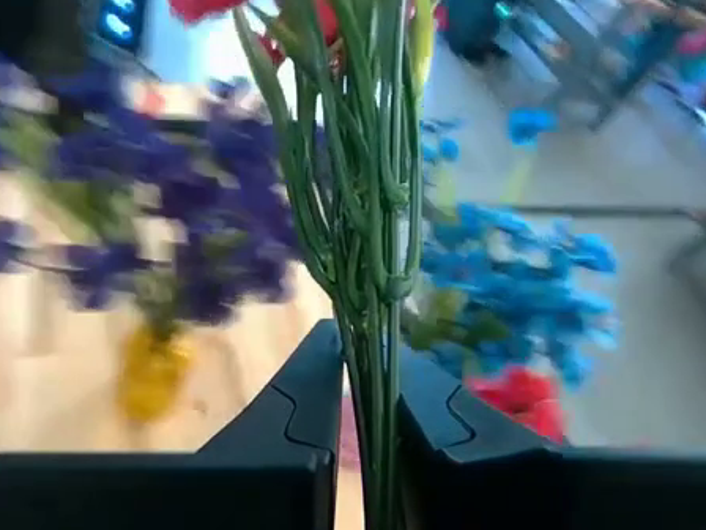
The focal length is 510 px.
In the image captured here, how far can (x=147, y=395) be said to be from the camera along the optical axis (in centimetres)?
45.1

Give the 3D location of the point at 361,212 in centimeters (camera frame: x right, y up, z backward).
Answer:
(0.1, 0.9, -9.0)

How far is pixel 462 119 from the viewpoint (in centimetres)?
306.8

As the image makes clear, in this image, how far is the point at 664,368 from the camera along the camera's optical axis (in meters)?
2.305

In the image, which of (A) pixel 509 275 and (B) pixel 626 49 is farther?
(B) pixel 626 49

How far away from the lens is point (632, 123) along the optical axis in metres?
4.044

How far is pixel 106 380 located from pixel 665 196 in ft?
12.179

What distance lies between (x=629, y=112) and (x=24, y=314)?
181.25 inches

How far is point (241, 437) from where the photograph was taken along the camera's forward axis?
60 mm

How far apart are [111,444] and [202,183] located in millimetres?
333

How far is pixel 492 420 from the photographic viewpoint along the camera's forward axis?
67 mm

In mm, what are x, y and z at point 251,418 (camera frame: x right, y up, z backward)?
(-13, -20, -65)

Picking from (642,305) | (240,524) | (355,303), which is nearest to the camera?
(240,524)

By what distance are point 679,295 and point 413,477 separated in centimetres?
312.1

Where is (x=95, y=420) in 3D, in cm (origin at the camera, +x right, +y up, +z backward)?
(-24.6, -14.8, -46.8)

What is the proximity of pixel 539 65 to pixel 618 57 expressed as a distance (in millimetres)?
483

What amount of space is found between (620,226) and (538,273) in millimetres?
2950

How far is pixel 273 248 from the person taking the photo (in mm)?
268

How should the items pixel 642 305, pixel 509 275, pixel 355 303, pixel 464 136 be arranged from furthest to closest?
pixel 464 136
pixel 642 305
pixel 509 275
pixel 355 303

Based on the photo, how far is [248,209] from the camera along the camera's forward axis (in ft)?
0.841

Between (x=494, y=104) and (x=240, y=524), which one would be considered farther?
(x=494, y=104)

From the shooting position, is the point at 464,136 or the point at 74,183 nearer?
the point at 74,183

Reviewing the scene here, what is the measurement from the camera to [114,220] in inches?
10.53
